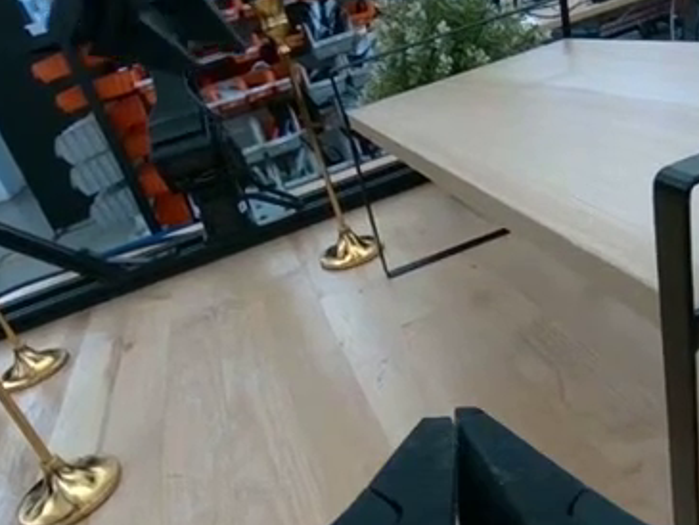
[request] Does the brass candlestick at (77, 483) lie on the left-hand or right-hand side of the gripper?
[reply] Horizontally, the brass candlestick at (77, 483) is offset from the gripper to the left.
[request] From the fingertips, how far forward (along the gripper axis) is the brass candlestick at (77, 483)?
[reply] The approach-axis offset between the TCP and the brass candlestick at (77, 483) is 23.5 cm.
